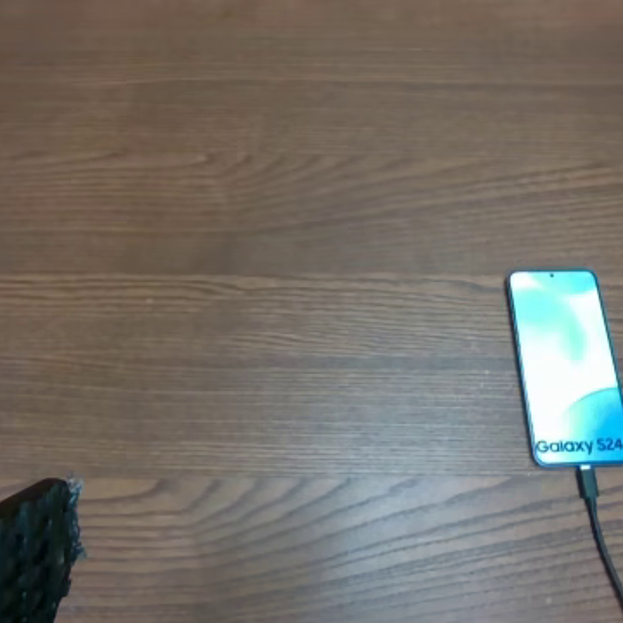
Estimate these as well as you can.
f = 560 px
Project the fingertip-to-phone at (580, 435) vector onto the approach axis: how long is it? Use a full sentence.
Projected onto the approach axis, the distance from the fingertips to the phone comes to 266 mm.
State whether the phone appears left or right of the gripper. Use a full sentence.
Relative to the end effector, the phone falls on the right.
